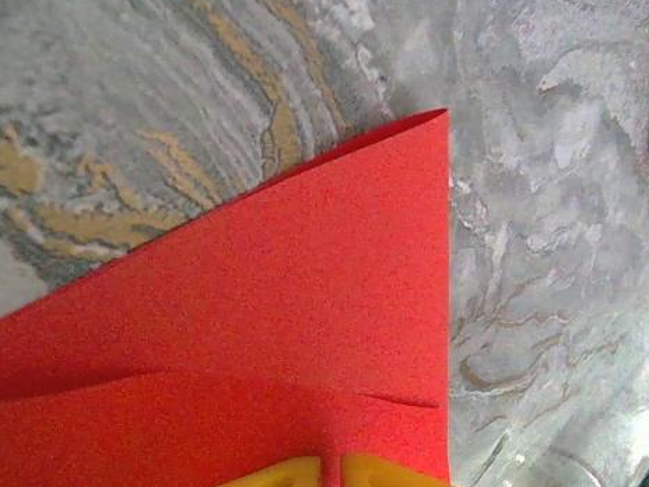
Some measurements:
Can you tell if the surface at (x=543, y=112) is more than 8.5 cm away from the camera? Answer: Yes
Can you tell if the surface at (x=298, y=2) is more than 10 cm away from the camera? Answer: No
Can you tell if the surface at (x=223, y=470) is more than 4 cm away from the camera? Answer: Yes
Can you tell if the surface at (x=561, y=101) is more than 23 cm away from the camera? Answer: No
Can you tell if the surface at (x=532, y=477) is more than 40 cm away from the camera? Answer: No
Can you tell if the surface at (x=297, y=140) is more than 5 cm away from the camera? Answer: Yes
